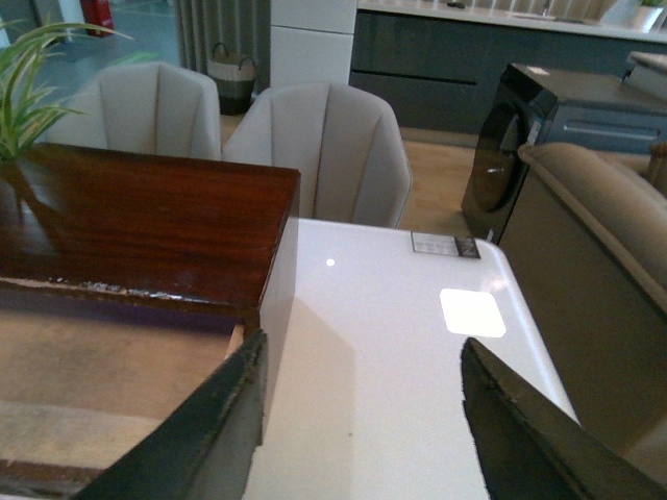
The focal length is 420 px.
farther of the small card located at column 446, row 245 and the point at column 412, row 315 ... The small card located at column 446, row 245.
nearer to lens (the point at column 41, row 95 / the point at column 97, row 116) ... The point at column 41, row 95.
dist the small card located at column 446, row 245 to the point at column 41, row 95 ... 74.2cm.
